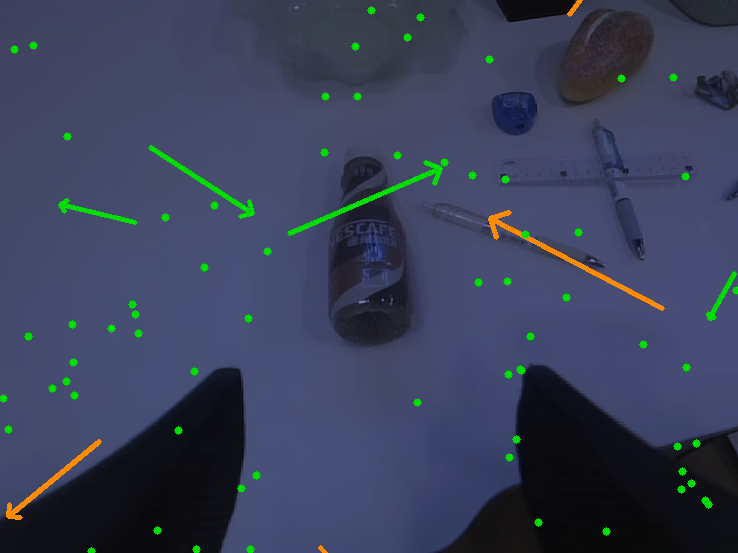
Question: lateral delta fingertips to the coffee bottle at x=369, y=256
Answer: For the coffee bottle at x=369, y=256: 0.004m to the left.

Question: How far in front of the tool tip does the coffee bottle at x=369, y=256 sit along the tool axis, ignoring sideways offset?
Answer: About 0.249m, forward only.

